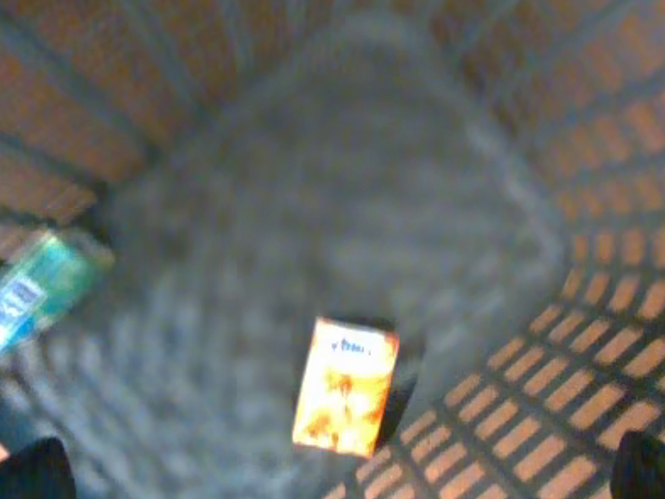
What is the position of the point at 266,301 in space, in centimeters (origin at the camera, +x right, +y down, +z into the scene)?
(-4.2, 3.4, 35.1)

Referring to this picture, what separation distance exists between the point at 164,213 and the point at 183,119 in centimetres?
6.2

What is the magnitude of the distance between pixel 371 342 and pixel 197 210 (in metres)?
0.135

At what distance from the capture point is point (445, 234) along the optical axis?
358 mm

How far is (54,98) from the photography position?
213mm

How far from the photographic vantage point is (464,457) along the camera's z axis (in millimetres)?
285

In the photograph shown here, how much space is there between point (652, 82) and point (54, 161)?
0.266 metres

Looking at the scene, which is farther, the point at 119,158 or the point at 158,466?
the point at 158,466

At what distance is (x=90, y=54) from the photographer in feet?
0.676

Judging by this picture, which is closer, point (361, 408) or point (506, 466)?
point (506, 466)

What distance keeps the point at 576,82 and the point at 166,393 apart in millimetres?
293

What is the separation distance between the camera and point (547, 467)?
24.0cm

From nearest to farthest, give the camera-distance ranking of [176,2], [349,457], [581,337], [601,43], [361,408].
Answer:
[176,2] → [601,43] → [581,337] → [361,408] → [349,457]

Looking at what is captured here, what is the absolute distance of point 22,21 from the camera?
0.551 feet

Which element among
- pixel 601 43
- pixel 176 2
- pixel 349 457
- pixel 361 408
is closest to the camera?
pixel 176 2

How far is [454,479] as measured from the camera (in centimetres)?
27.6

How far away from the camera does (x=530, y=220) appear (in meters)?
0.361

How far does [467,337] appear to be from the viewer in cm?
36.3

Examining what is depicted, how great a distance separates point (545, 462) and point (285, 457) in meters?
0.173

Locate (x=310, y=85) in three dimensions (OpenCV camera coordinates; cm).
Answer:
(-1.3, -10.1, 34.5)

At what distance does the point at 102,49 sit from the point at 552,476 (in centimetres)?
25.3

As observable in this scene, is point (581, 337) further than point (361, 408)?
No

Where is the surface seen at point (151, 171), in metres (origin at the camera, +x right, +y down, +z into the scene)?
(-0.109, -0.047, 0.337)
